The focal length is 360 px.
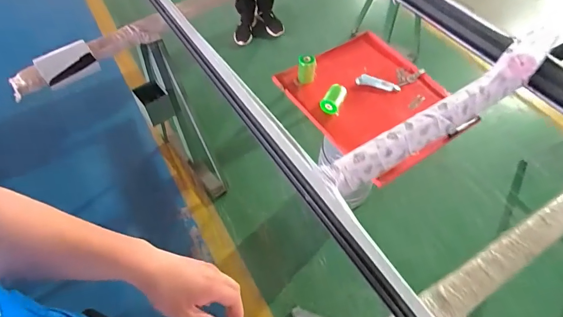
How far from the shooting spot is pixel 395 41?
2.619m

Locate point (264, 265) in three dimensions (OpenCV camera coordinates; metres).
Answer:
(-0.081, 0.500, 1.667)

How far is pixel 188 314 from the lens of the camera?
0.441 metres

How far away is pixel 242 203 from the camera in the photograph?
2106 millimetres

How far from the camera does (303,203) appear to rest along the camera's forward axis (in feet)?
5.724

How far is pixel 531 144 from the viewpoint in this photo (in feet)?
6.790

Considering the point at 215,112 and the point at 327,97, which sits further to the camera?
the point at 215,112

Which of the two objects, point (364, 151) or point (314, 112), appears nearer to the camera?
point (364, 151)

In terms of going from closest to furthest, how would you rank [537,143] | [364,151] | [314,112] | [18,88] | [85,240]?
1. [85,240]
2. [364,151]
3. [18,88]
4. [314,112]
5. [537,143]

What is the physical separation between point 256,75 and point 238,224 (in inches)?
52.60

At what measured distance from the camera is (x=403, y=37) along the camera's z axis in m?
2.563

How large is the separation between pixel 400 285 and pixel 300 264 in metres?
1.065

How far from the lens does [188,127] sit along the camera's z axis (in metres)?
1.732

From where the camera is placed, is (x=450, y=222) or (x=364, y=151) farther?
(x=450, y=222)

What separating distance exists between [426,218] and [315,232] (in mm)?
509

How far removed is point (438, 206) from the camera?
5.385ft

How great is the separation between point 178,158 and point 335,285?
3.706ft

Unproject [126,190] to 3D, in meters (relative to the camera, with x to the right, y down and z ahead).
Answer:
(-0.926, 0.193, 2.133)

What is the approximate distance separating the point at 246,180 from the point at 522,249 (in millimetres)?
1569

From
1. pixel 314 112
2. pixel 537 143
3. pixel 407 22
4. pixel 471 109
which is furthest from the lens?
pixel 407 22

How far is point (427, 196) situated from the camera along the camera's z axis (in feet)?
5.513

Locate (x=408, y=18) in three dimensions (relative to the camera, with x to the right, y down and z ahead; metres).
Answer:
(0.878, -0.966, 2.461)

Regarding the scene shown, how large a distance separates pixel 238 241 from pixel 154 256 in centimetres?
132.6
